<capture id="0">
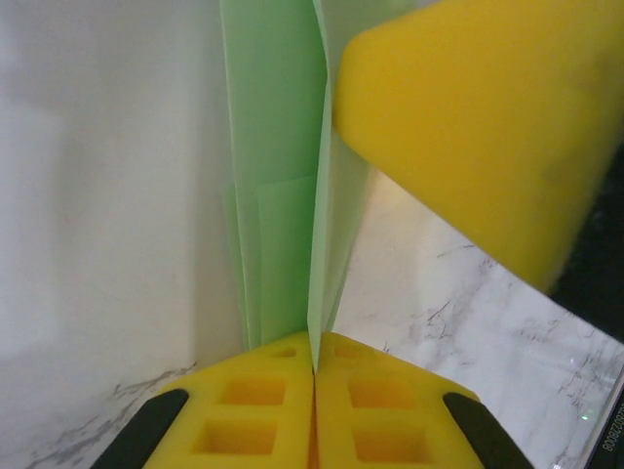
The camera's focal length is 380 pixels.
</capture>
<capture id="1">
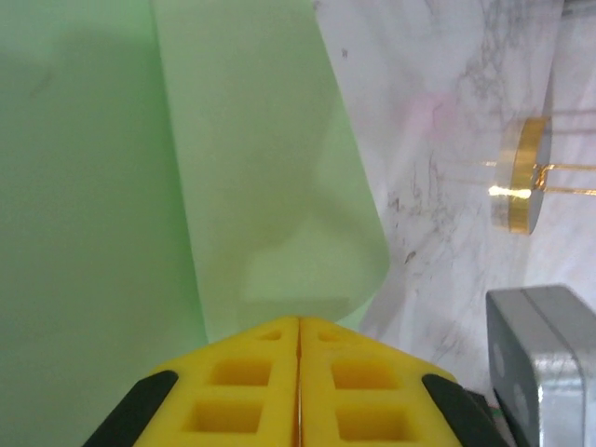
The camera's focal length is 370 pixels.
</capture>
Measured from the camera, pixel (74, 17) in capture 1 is 7 centimeters away.
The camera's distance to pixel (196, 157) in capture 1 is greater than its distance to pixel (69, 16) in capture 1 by 2 centimeters.
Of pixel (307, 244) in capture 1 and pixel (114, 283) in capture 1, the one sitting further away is pixel (307, 244) in capture 1.
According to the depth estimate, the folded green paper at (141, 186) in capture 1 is 8 centimeters from the camera.
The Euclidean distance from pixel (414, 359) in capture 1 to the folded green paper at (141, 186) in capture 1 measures 7 centimeters.
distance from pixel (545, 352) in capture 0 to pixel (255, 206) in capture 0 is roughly 19 centimeters
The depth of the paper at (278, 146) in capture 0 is 8 centimeters.
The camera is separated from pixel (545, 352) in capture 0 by 20 centimeters.
